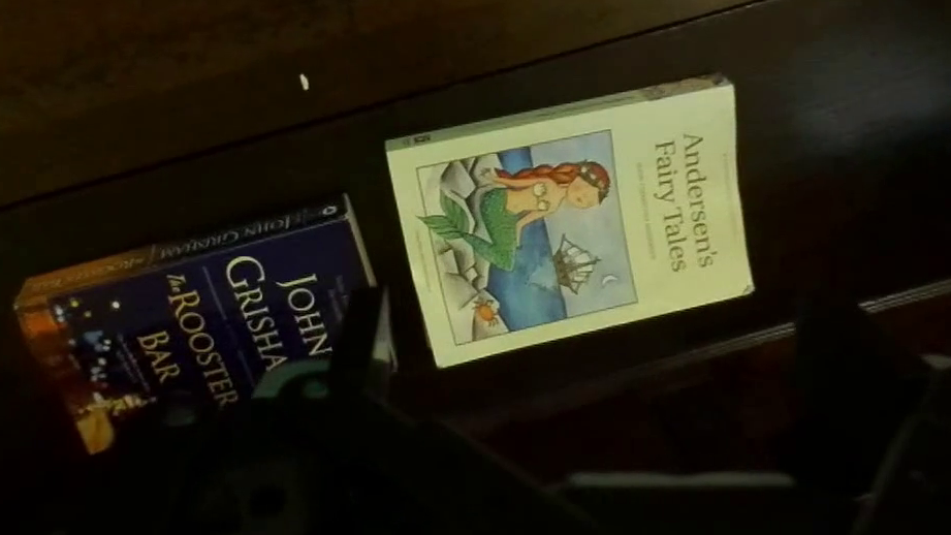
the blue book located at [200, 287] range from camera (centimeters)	40.7
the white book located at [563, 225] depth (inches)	17.1
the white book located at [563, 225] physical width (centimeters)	13.4
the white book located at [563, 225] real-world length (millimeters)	202
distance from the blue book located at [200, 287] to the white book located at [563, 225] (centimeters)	20.3
